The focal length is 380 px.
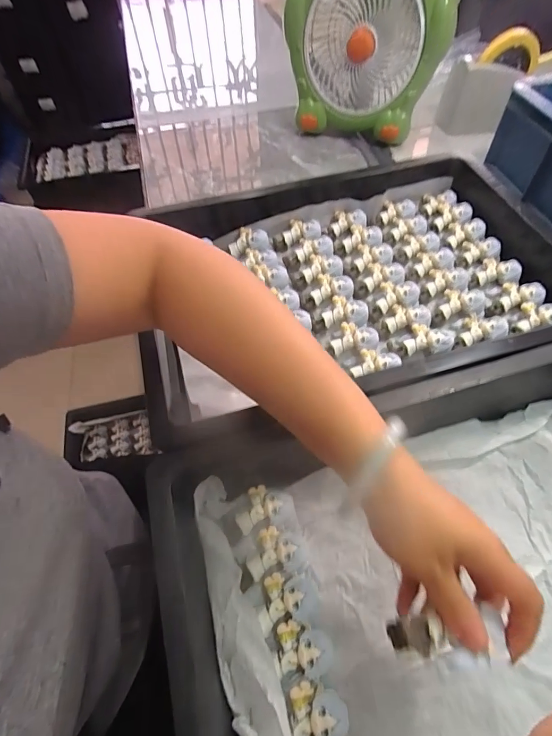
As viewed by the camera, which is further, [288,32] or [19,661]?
[288,32]

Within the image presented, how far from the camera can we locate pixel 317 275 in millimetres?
445

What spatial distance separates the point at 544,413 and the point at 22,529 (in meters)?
0.441

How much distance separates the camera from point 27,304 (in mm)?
214

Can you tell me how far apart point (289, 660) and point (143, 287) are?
0.280 metres

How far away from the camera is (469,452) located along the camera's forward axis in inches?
13.66

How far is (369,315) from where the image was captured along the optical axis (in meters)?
0.425

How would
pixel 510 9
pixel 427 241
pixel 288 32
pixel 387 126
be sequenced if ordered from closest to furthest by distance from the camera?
pixel 427 241 → pixel 288 32 → pixel 387 126 → pixel 510 9

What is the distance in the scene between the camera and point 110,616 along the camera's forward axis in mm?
339

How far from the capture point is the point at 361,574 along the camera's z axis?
306 millimetres

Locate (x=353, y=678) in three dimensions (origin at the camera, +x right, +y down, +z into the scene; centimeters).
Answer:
(5.8, 23.0, 26.9)

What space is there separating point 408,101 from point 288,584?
735mm

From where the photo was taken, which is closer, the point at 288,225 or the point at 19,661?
the point at 19,661

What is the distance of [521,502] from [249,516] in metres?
0.242

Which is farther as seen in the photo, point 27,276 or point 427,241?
point 427,241

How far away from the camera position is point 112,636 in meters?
0.341

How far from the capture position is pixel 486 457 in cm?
35.3

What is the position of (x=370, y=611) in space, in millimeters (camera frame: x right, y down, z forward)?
(75, 193, 290)

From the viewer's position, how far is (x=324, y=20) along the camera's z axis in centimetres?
62.3

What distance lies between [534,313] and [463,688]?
1.145 ft

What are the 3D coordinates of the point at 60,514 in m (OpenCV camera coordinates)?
(-0.136, 0.094, 0.241)

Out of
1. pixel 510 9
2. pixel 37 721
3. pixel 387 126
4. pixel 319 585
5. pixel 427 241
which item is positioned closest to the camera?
pixel 37 721

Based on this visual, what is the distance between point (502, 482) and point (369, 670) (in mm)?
197
